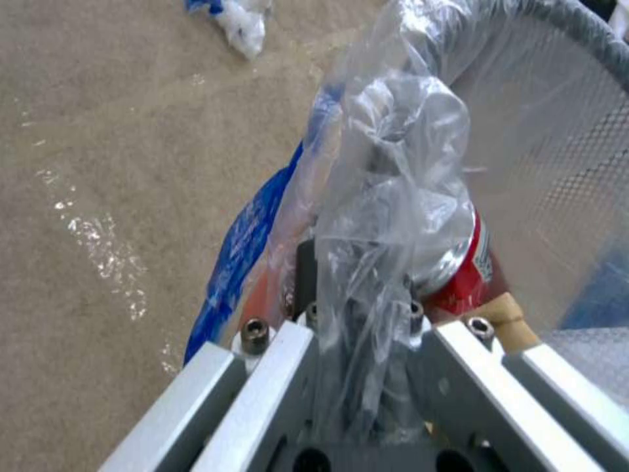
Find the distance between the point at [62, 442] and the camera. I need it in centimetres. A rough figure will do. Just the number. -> 28
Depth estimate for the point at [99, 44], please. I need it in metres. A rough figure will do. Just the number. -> 0.52
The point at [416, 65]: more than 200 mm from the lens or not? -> No.
